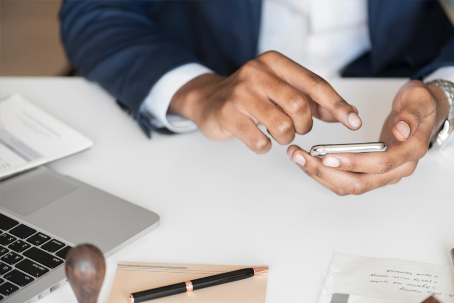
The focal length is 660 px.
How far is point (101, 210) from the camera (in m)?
0.590
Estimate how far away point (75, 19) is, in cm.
83.6
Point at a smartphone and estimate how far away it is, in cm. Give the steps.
Pixel: (347, 148)
Edges: (310, 151), (386, 146)
Apparent size = sqrt((386 - 310)^2 + (151 - 146)^2) = 76 px
Real size ≈ 6.3 cm
Distance = focal length * real size / apparent size = 660 * 6.3 / 76 = 54.7 cm
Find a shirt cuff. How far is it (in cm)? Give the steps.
Pixel: (166, 95)
Edges: (157, 128), (187, 63)
Apparent size = sqrt((187 - 157)^2 + (128 - 63)^2) = 72 px
Real size ≈ 7.8 cm
Distance = focal length * real size / apparent size = 660 * 7.8 / 72 = 71.5 cm
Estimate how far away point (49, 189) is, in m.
0.619
